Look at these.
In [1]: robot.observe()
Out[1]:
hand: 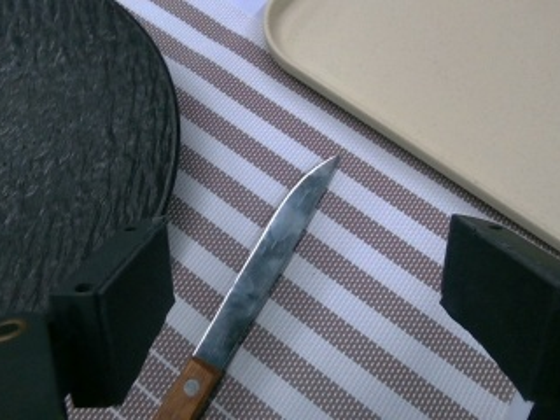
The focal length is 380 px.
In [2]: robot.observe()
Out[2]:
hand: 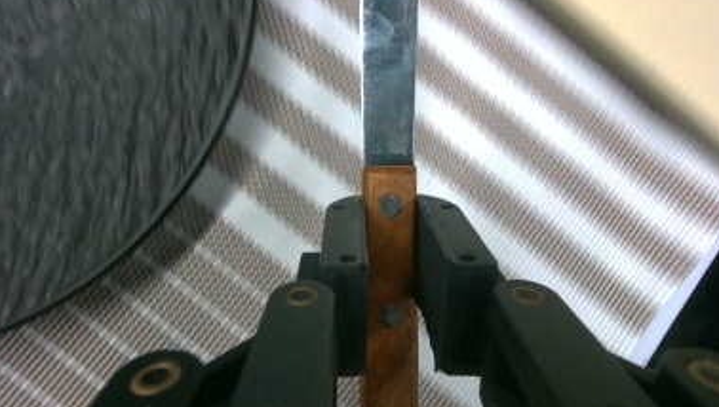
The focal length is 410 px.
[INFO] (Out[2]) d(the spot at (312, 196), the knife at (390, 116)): 62 millimetres
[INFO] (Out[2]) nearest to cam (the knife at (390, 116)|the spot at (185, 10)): The knife at (390, 116)
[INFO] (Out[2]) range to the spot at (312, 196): 149 millimetres
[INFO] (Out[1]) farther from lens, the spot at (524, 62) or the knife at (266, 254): The spot at (524, 62)
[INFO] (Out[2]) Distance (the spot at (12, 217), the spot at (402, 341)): 124 millimetres
